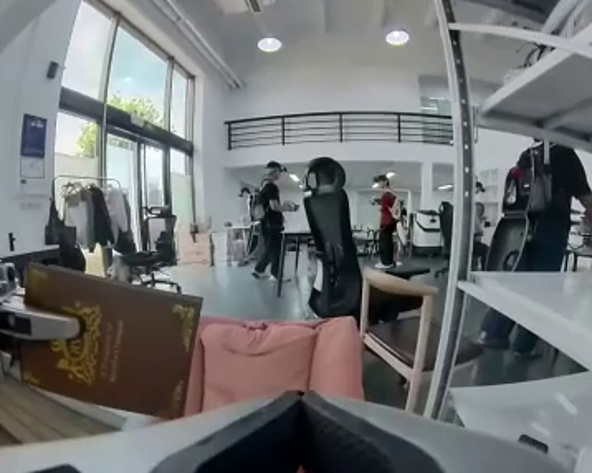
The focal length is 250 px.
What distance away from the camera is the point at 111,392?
224mm

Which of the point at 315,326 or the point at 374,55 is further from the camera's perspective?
the point at 374,55

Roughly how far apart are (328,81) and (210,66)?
2.996 m

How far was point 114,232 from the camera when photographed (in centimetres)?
284.2

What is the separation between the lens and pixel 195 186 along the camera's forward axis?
18.722 ft

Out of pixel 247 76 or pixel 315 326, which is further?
pixel 247 76

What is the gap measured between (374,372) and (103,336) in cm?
149.6

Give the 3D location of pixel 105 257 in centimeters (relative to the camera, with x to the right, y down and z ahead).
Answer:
(-293.4, 24.3, 329.8)

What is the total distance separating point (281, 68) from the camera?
241.07 inches

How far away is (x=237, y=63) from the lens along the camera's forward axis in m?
6.234

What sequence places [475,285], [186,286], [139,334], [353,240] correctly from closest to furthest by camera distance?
1. [139,334]
2. [475,285]
3. [353,240]
4. [186,286]

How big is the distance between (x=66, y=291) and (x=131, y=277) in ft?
11.370

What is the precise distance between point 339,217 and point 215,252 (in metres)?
4.324

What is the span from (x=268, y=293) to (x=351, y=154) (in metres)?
4.511

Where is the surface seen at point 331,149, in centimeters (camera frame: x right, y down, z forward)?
(88.8, -221.1, 622.2)

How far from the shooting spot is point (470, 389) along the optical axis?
0.582 metres

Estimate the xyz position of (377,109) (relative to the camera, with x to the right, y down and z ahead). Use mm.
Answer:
(2046, -3255, 5955)

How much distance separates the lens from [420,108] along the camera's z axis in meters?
5.767

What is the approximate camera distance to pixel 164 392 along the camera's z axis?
24.8cm

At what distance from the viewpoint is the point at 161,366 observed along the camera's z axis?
0.252m

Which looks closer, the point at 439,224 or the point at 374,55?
the point at 439,224

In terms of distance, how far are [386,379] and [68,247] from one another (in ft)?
10.372

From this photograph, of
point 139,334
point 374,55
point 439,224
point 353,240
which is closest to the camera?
point 139,334
